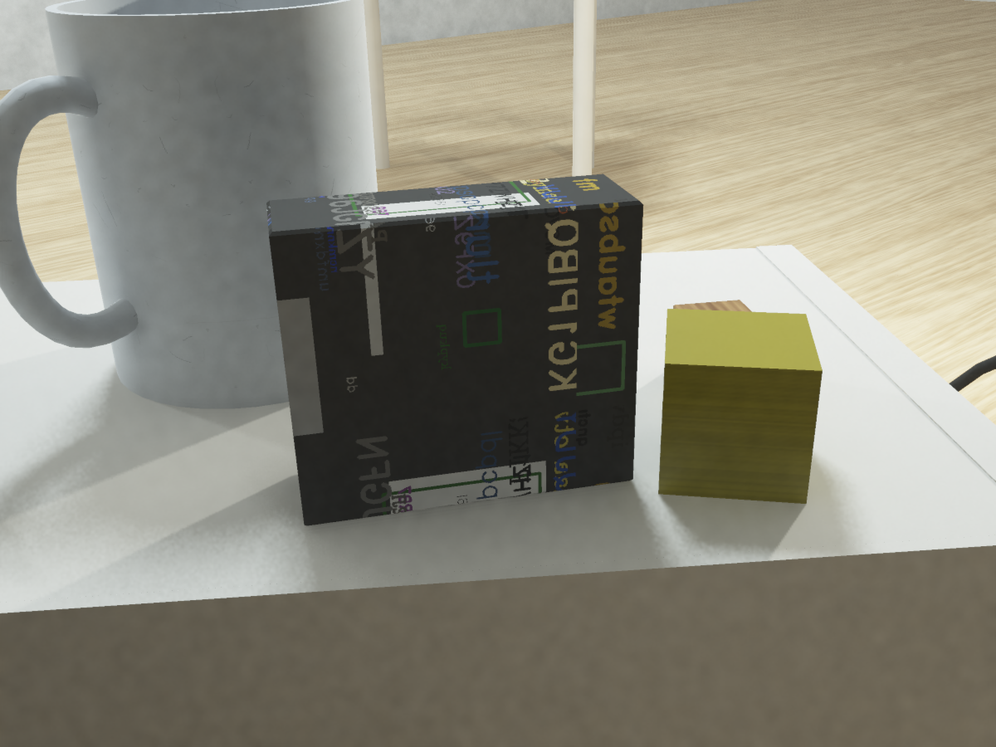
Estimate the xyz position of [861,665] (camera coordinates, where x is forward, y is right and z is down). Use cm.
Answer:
(24.9, 8.9, 7.1)

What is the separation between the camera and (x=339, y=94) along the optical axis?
295 millimetres

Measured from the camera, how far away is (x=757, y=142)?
79.56 inches

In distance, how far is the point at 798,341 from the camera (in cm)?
25.6

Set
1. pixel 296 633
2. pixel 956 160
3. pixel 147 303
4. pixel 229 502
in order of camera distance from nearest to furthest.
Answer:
pixel 296 633
pixel 229 502
pixel 147 303
pixel 956 160

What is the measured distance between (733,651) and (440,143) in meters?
1.923

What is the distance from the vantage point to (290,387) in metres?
0.235

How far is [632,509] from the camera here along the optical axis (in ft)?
0.837

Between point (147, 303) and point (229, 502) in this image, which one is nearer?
point (229, 502)

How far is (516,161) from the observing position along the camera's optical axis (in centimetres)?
192.0

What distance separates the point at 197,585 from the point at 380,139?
5.615ft

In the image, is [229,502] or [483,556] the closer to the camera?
[483,556]

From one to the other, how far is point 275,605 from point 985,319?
3.669ft

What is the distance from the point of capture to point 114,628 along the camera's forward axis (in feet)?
0.745

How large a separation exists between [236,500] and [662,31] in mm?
3751

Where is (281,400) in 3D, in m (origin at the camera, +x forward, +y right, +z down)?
(0.314, -0.067, 0.008)

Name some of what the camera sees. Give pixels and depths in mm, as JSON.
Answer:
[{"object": "block", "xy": [739, 405], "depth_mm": 247}, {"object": "box", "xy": [458, 342], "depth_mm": 240}]

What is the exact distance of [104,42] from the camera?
10.63 inches
